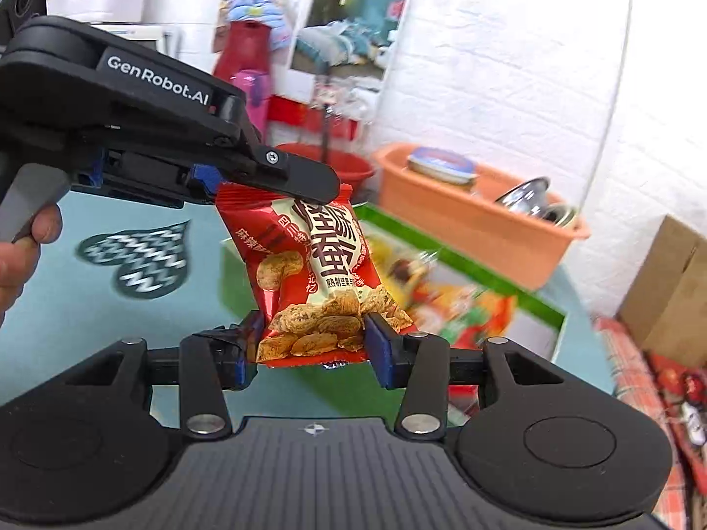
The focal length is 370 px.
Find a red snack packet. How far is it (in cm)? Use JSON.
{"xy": [314, 280], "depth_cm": 14.0}
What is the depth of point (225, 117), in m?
0.107
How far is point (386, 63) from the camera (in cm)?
60.6
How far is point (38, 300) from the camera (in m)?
0.274
